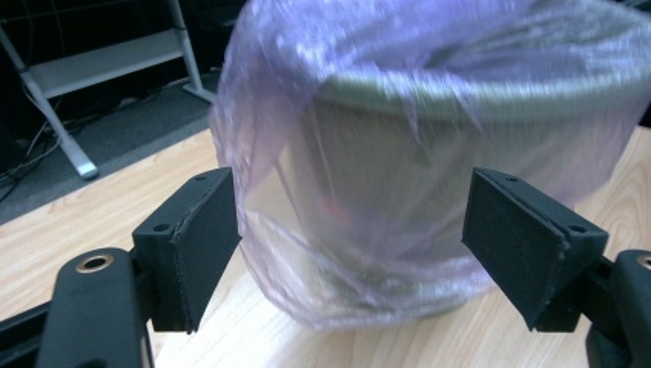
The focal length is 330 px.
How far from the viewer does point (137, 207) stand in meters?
0.362

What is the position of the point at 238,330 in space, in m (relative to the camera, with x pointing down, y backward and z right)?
(0.112, -0.255, -0.067)

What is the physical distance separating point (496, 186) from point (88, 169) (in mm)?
1734

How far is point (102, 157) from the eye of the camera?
1.572 meters

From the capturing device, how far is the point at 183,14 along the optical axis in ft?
6.194

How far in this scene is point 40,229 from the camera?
342 millimetres

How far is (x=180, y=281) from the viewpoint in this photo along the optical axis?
0.071m

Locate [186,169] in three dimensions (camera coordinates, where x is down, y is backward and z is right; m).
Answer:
(-0.019, -0.413, -0.173)

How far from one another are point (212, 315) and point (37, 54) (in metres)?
1.924

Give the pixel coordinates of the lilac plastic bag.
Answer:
(367, 190)

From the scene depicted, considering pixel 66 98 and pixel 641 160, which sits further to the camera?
pixel 66 98

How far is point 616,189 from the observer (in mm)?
368

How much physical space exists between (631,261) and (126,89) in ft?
7.622

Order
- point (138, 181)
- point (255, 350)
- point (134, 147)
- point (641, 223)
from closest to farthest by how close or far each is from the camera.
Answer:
point (255, 350), point (641, 223), point (138, 181), point (134, 147)

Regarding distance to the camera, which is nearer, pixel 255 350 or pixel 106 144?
pixel 255 350

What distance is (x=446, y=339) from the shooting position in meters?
0.245

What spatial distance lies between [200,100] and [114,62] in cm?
46.8

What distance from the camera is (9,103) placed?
57.49 inches
